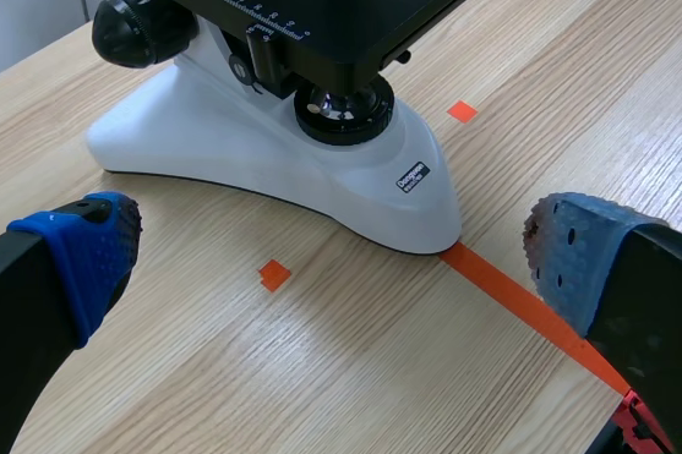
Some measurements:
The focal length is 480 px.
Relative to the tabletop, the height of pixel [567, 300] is two hundred two millimetres.
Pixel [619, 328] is two hundred ten millimetres above the tabletop.
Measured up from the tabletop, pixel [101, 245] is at two hundred twenty millimetres.
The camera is three hundred one millimetres above the tabletop.
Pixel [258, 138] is sixty-one millimetres above the tabletop.
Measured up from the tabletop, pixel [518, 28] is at zero millimetres.
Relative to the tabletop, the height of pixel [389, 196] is fifty-five millimetres.
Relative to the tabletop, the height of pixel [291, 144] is sixty-seven millimetres.
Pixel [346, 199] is forty-nine millimetres above the tabletop.
